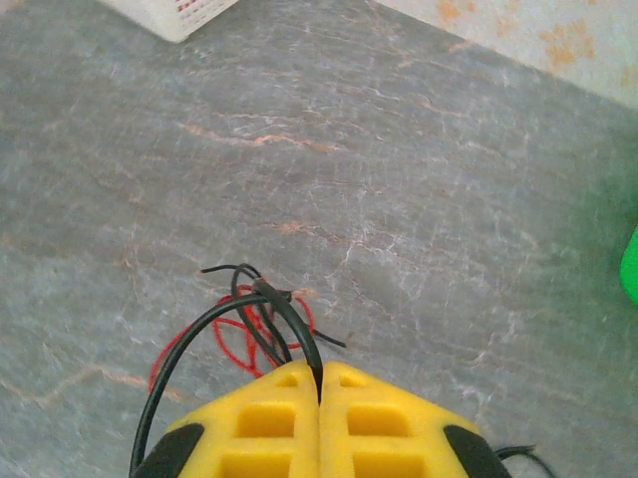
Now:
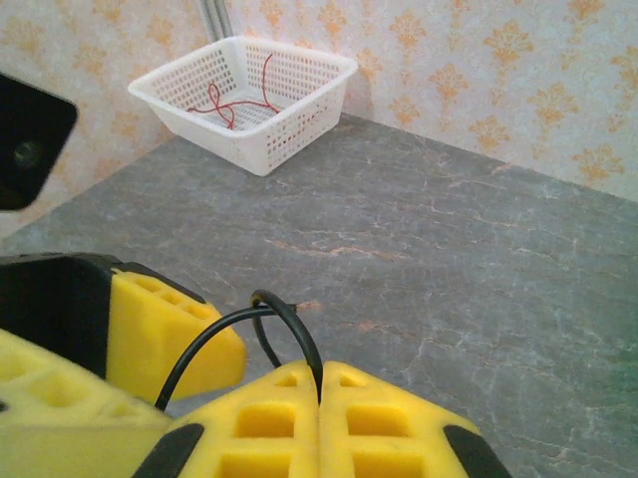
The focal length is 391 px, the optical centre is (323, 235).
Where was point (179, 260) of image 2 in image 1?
[71, 147]
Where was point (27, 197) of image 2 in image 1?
moved
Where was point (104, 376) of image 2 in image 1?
out of view
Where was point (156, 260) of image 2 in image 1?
[41, 146]
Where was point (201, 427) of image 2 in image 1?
on the gripper
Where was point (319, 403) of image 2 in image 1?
on the gripper
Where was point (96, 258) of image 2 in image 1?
moved
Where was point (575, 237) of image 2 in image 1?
[528, 132]
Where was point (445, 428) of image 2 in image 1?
on the gripper
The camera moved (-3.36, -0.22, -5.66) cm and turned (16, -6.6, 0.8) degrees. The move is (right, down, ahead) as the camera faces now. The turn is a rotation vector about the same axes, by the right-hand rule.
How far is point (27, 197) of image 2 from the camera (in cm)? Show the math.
In image 1: it moved, so can't triangulate
Estimated depth ≈ 13.4 cm
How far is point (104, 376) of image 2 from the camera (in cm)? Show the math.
In image 1: out of view, so can't triangulate
Estimated depth ≈ 15.4 cm
